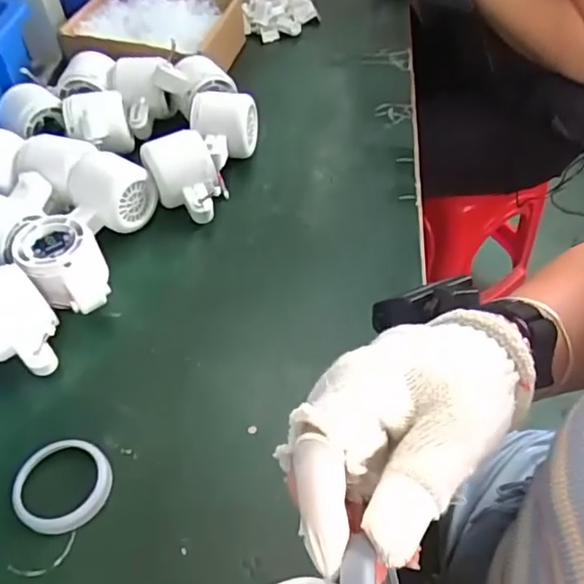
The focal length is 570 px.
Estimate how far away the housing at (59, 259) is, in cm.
44.3
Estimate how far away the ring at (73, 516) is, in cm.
36.3
